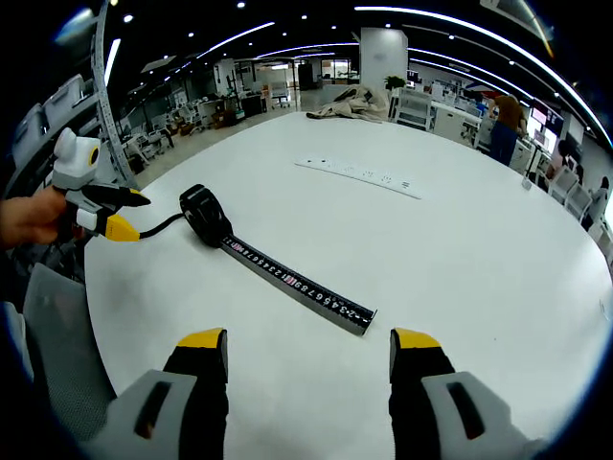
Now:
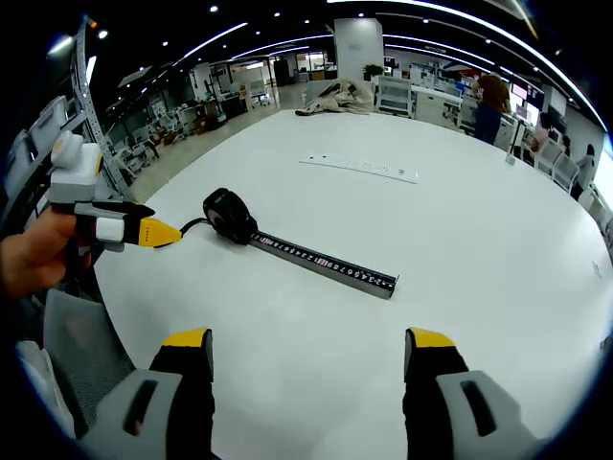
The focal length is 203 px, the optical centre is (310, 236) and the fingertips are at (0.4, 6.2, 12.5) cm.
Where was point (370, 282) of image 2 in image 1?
[340, 313]
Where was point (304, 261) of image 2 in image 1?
[270, 276]
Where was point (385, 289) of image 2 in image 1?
[357, 324]
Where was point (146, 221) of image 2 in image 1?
[111, 220]
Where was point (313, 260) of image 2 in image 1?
[281, 276]
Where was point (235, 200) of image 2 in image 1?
[208, 198]
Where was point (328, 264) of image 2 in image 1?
[295, 284]
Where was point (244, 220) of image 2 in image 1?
[216, 221]
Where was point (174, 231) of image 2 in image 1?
[133, 231]
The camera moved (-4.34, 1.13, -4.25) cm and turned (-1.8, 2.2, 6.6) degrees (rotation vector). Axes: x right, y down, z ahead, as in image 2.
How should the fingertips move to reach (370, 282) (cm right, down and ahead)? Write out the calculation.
Match in image 1: (340, 313)
Lens distortion: small
With the camera's turn undone = (340, 313) rotated by (1.8, -2.2, -6.6) degrees = (340, 302)
Disparity in x = 340 - 370 = -30 px
Pixels from centre = 340 - 310 = 30 px
Depth = (focal length × move right - pixels from centre × move ahead) / disparity = (203 × (-4.34) - 30 × (-4.25)) / (-30) = (-881.02 - (-127.5)) / (-30) = -753.52 / (-30) = 25.1 cm
Right of the camera ≈ 7.7 cm
Down from the camera ≈ 5.9 cm
From the fingertips = (right, down, depth) - fingertips = (7.7, 5.9, 25.1) - (0.4, 6.2, 12.5) = (7.3, -0.3, 12.6) cm
Is that point where the fingertips would close? no
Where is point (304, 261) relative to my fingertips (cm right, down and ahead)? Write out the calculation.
Match in image 1: (270, 276)
Lens distortion: small
With the camera's turn undone = (270, 276) rotated by (1.8, -2.2, -6.6) degrees = (267, 274)
Disparity in x = 267 - 304 = -37 px
Pixels from centre = 267 - 310 = -43 px
Depth = (focal length × move right - pixels from centre × move ahead) / disparity = (203 × (-4.34) - (-43) × (-4.25)) / (-37) = (-881.02 - 182.75) / (-37) = -1063.77 / (-37) = 28.8 cm
Right of the camera = (x - centre x) × depth / focal length = (304 - 310) × 28.8 / 203 = -0.9 cm
Down from the camera = (y - centre y) × depth / focal length = (261 - 236) × 28.8 / 203 = 3.5 cm
From the fingertips = (right, down, depth) - fingertips = (-0.9, 3.5, 28.8) - (0.4, 6.2, 12.5) = (-1.3, -2.7, 16.3) cm
Is that point where the fingertips would close? no
